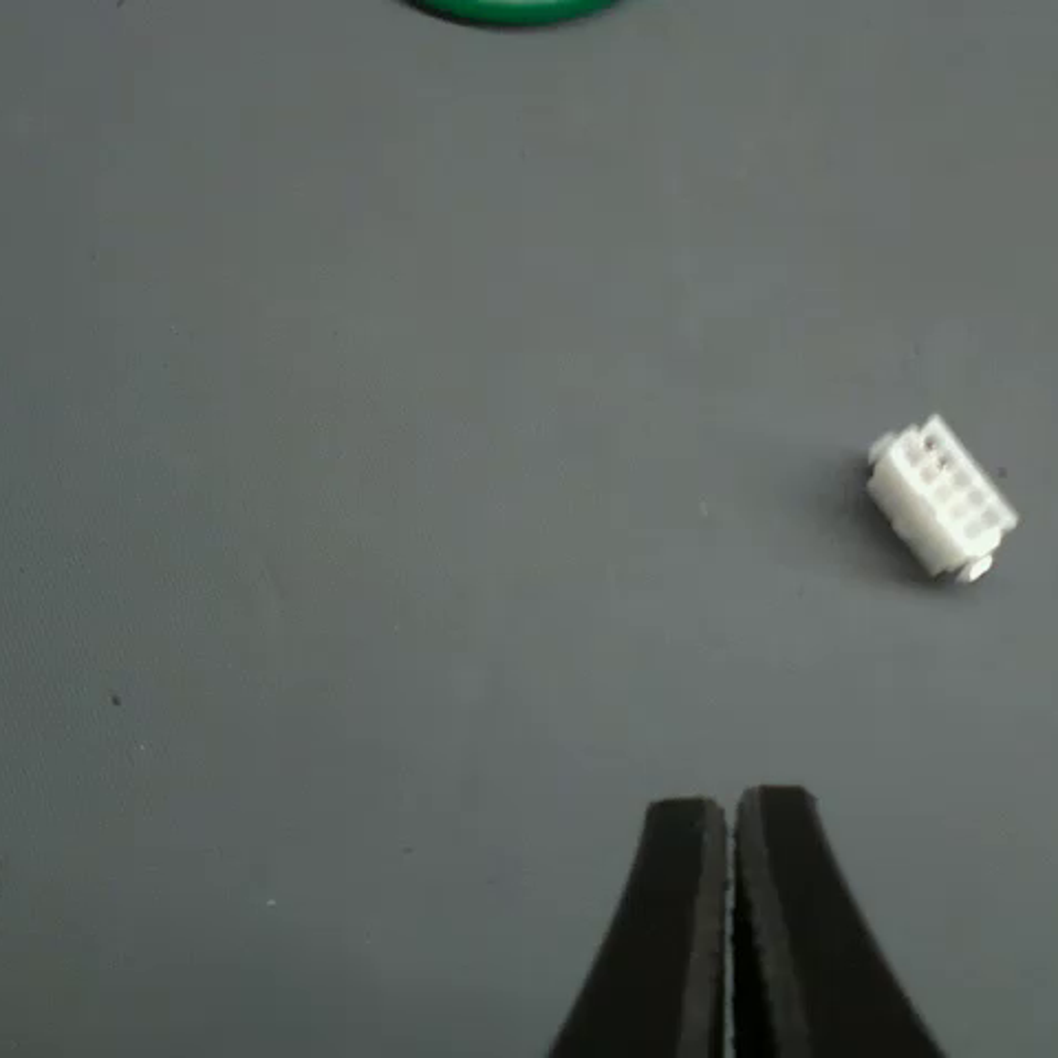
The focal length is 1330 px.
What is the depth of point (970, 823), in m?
0.250
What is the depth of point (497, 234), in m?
0.273
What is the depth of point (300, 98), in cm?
27.9
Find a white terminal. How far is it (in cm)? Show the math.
Pixel: (944, 503)
Edges: (888, 435), (987, 562)
Size in the image = sqrt((987 - 888)**2 + (562 - 435)**2) = 161 px
Actual size ~ 2.9 cm
Depth = focal length * actual size / size in the image = 1330 * 2.9 / 161 = 24.0 cm
